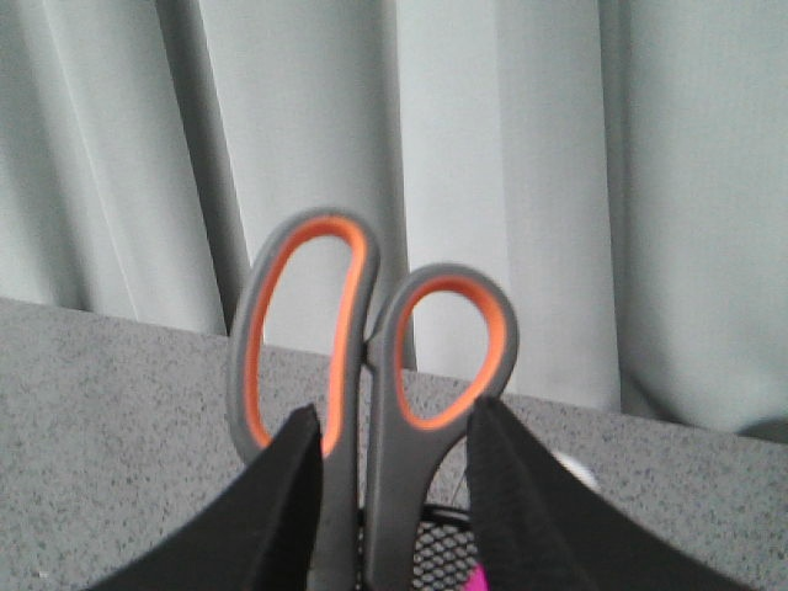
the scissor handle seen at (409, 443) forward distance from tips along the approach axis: 0.03 m
